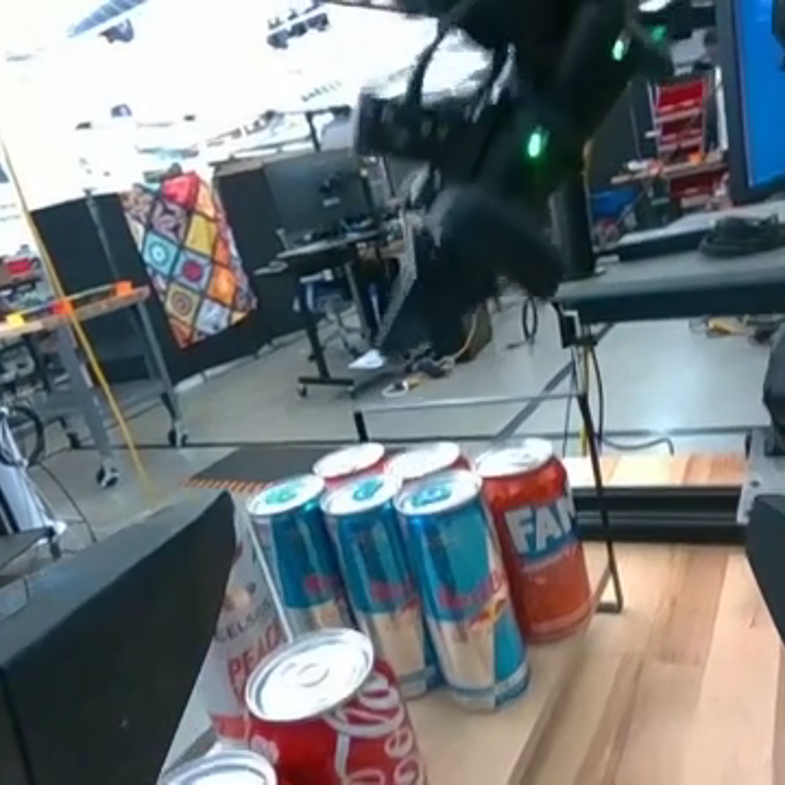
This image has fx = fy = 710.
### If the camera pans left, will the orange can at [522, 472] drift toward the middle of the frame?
no

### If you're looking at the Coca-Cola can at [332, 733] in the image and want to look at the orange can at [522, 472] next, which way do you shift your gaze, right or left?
right

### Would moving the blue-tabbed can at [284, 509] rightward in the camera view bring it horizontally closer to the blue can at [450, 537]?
yes

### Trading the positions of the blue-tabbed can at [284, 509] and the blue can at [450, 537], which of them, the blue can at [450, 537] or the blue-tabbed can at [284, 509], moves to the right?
the blue-tabbed can

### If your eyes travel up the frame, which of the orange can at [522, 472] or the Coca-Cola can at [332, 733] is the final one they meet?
the orange can

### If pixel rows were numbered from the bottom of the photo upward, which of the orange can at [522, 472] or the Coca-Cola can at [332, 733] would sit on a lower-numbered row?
the Coca-Cola can

